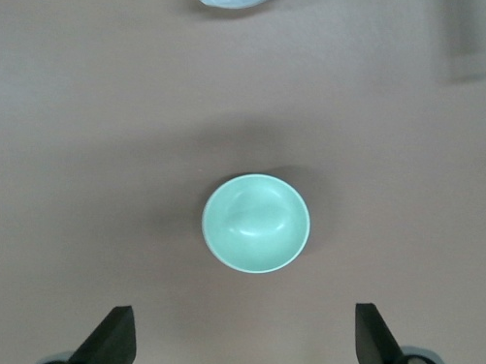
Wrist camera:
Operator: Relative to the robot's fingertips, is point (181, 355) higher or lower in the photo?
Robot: lower
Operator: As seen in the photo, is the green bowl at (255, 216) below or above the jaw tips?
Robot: above
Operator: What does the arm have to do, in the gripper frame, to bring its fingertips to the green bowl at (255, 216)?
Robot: left 0.6 cm / down 3.8 cm / forward 35.0 cm
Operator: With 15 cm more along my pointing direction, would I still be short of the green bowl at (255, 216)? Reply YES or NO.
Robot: YES
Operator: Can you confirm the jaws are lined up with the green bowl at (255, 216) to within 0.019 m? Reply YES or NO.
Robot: NO
